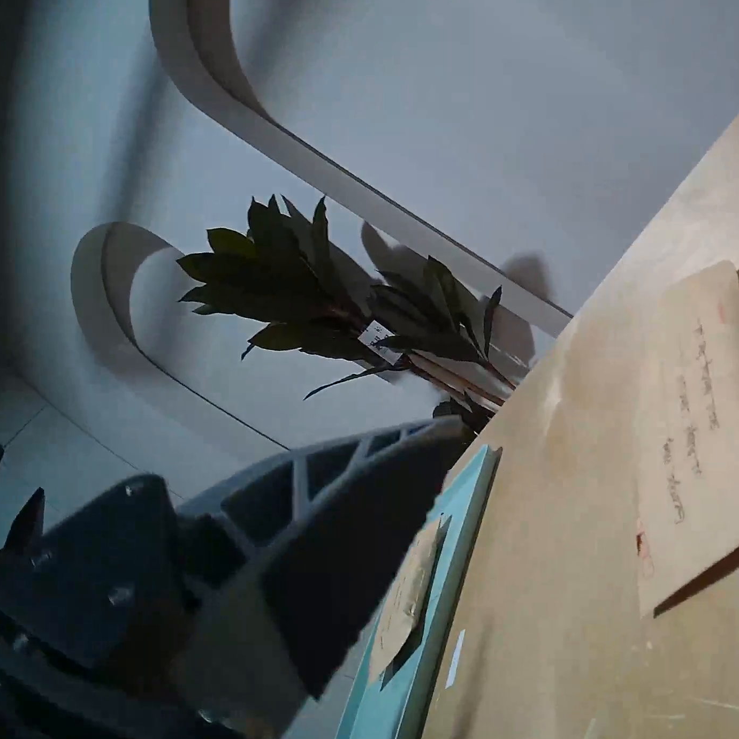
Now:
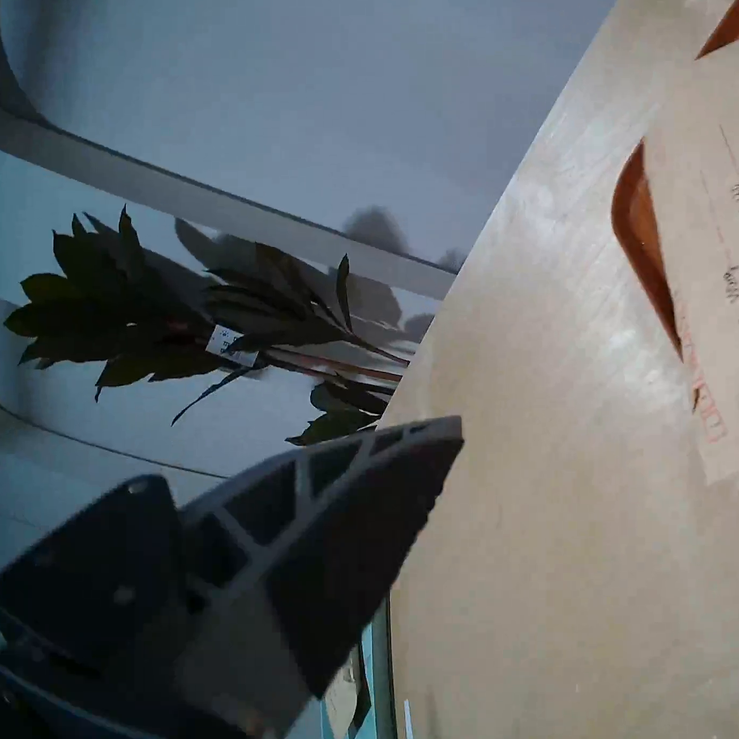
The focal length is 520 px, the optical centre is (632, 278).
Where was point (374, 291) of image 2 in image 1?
[516, 326]
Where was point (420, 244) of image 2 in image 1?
[564, 297]
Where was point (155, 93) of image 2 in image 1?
[371, 115]
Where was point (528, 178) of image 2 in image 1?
[694, 182]
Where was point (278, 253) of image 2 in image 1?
[445, 272]
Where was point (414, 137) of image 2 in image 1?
[582, 197]
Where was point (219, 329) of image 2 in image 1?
[374, 325]
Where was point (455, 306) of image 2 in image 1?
[605, 291]
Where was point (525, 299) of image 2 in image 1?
[676, 265]
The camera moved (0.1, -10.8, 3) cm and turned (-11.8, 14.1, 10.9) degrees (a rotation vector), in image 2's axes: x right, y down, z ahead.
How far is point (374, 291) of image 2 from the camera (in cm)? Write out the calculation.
Same point in image 1: (516, 326)
Lens distortion: small
Corrected for the turn = (516, 326) rotated by (11.8, -14.1, -10.9) degrees = (374, 254)
Parallax in y = 254 - 291 = -37 px
Pixels from centre = 254 - 278 = -24 px
Depth = (focal length * move down - pixels from centre * move ahead) / parallax = (520 * (-10.8) - (-24) * 3) / (-37) = (-5616 - (-72)) / (-37) = -5544 / (-37) = 149.8 cm
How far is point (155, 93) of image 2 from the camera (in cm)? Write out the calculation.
Same point in image 1: (371, 115)
Lens distortion: too large to triangulate
Estimated depth ~ 116.3 cm
